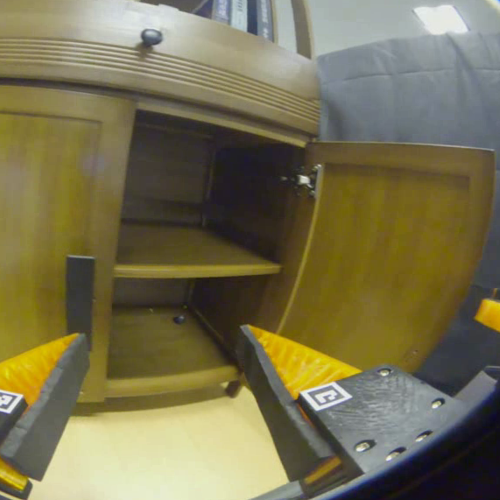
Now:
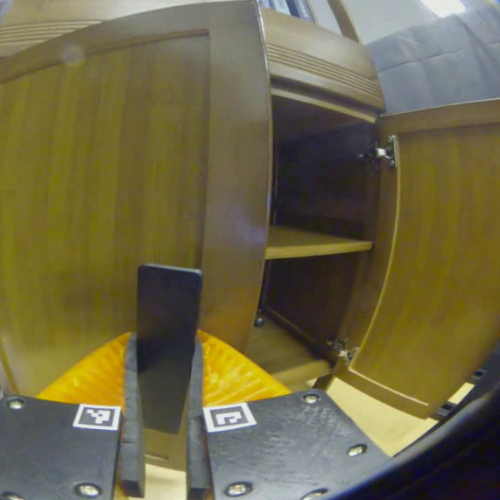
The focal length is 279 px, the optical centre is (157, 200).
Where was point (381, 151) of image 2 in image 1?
[303, 179]
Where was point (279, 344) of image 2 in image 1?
[197, 347]
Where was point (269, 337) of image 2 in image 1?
[183, 336]
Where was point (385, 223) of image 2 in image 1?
[295, 250]
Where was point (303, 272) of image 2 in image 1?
[221, 279]
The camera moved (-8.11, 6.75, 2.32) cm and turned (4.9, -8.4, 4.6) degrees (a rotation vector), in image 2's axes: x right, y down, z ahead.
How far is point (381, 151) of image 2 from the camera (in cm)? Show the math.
In image 1: (303, 179)
Lens distortion: too large to triangulate
Depth ~ 36.7 cm
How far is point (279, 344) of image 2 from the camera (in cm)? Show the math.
In image 1: (197, 347)
Lens distortion: too large to triangulate
Depth ~ 54.0 cm
